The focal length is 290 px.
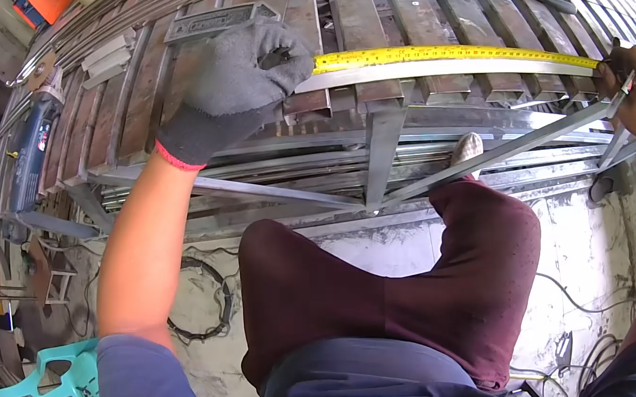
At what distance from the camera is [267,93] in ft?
0.800

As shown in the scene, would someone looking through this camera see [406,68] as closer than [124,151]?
Yes

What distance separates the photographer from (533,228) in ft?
1.235

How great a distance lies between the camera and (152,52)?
0.352 meters

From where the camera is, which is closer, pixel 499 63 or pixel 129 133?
pixel 499 63

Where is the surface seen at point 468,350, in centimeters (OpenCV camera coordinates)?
(23.9, 24.9, 37.8)

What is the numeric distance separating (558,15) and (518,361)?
1237 mm

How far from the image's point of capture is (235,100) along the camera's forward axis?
0.758 feet

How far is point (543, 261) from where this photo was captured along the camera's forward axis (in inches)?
37.92

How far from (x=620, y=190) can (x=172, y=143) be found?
1854 mm

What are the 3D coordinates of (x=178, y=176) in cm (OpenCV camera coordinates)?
(-13.4, -2.1, 25.4)

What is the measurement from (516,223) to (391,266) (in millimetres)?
697

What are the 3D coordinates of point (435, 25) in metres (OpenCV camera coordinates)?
(0.140, -0.216, 0.292)

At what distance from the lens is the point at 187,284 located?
115.5 cm

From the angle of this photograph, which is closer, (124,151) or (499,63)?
(499,63)

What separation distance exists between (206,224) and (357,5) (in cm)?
92.8

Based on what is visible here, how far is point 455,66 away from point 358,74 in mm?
106

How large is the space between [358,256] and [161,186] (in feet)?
3.037

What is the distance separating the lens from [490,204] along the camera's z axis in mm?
444

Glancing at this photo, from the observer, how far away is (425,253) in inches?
41.09

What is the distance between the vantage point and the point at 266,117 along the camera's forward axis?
256mm
